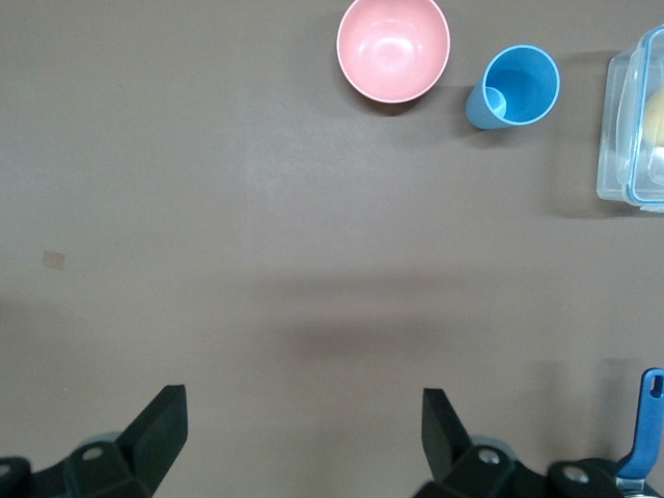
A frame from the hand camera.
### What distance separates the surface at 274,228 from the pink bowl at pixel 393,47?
Just about 285 mm.

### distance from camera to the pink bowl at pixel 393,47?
About 516 mm.

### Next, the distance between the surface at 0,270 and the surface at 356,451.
The distance is about 578 mm.

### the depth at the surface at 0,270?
The depth is 568 mm.

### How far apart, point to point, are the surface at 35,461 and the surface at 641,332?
approx 914 mm

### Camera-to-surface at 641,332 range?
Approximately 568 mm.

